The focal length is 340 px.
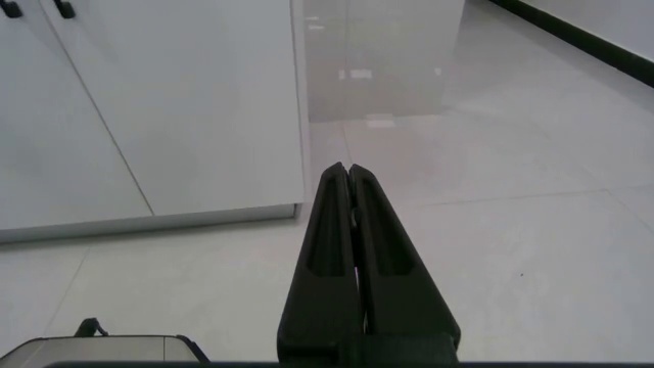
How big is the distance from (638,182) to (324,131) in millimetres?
947

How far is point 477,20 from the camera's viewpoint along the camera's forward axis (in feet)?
6.19

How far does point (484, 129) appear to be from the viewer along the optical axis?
3.803 feet

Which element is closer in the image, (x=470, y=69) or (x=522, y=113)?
(x=522, y=113)

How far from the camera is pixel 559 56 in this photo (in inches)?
60.36

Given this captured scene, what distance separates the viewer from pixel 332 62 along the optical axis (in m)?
1.11

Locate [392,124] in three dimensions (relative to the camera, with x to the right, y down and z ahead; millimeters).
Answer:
(234, -225, 1191)

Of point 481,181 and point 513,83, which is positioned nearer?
point 481,181

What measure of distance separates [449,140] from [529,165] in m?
0.25

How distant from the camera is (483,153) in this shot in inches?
42.00

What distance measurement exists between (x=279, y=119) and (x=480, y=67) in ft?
3.92

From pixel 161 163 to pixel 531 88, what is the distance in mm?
1382

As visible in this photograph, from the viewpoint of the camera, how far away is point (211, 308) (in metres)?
0.73

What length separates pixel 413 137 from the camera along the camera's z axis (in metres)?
1.14

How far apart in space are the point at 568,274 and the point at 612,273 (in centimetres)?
9.8

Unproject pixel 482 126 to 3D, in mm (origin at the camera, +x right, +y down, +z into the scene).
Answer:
(547, -216, 1174)

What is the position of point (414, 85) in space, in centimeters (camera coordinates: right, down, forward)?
(32.0, -37.4, 122.3)

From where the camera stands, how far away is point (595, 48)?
1.59m

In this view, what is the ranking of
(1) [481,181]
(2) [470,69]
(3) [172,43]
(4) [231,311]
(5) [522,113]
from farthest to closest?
(2) [470,69]
(5) [522,113]
(1) [481,181]
(4) [231,311]
(3) [172,43]

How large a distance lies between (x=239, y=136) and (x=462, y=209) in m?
0.61

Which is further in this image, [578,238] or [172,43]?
[578,238]

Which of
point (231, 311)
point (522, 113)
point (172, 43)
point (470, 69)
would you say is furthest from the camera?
point (470, 69)

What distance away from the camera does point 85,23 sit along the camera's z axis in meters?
0.52
